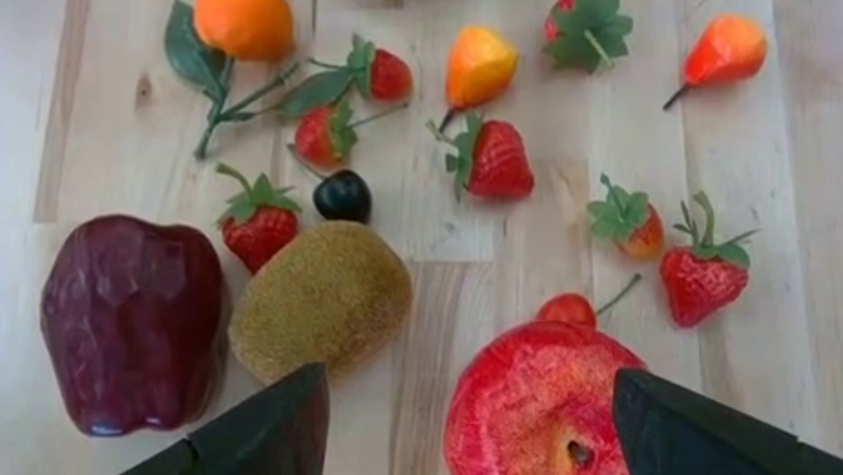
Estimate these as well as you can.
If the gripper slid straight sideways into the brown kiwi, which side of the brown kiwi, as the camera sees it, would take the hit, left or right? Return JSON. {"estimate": "right"}
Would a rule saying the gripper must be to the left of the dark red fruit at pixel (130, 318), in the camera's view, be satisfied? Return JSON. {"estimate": "no"}
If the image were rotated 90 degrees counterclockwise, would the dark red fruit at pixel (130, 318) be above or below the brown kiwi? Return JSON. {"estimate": "below"}
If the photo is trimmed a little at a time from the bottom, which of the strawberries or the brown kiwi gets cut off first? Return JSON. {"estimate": "the brown kiwi"}
